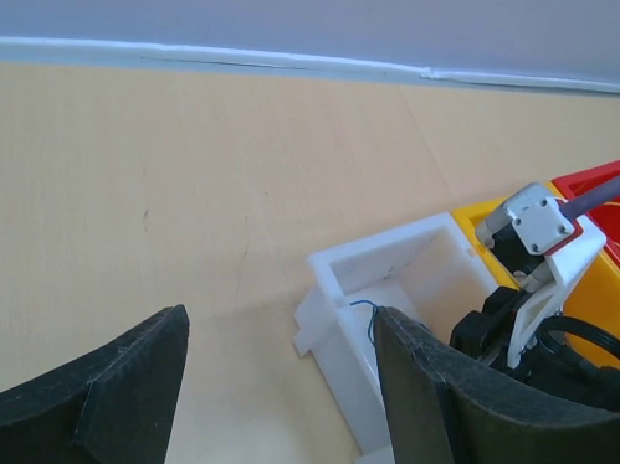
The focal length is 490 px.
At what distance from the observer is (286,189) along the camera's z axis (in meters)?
0.416

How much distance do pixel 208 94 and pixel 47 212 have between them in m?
0.182

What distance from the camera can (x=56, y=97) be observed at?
15.57 inches

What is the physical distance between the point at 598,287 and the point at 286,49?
365mm

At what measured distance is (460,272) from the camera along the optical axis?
0.333 m

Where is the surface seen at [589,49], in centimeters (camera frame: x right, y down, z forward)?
(35.8, -23.4, 64.1)

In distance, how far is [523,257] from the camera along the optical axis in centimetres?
23.4

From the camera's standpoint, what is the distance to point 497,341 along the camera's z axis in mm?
246

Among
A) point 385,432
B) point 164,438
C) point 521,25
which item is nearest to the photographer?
point 164,438

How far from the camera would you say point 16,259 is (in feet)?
1.029

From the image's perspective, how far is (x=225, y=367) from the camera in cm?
31.8

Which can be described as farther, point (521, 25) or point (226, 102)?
point (521, 25)

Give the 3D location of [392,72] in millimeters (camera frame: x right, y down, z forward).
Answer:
(93, -180, 563)

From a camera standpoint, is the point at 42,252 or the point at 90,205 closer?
the point at 42,252

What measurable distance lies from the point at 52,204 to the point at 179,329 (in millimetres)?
253

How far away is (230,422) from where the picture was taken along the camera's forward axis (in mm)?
300

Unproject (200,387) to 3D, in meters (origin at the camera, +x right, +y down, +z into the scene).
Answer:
(-0.070, 0.100, 0.306)

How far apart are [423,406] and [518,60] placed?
2.064 feet

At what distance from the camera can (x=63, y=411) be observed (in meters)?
0.073

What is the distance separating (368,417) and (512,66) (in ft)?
1.687

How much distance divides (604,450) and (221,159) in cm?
39.1

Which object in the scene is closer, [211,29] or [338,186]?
[338,186]

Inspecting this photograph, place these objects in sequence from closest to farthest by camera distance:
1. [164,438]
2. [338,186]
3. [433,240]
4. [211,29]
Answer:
[164,438] < [433,240] < [338,186] < [211,29]
